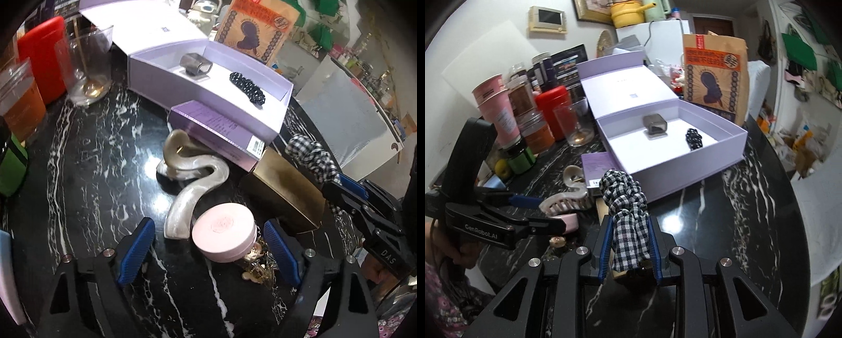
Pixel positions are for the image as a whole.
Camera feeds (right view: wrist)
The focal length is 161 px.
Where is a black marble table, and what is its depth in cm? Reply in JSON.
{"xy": [724, 221], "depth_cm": 17.3}
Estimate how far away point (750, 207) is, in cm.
17.6
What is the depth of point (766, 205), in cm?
16.9
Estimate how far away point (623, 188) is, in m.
0.13
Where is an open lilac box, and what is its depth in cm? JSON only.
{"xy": [688, 161], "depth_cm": 19.9}
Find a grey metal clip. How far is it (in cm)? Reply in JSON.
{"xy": [655, 125], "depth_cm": 32.6}
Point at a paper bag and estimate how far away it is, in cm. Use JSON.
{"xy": [714, 78], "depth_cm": 27.6}
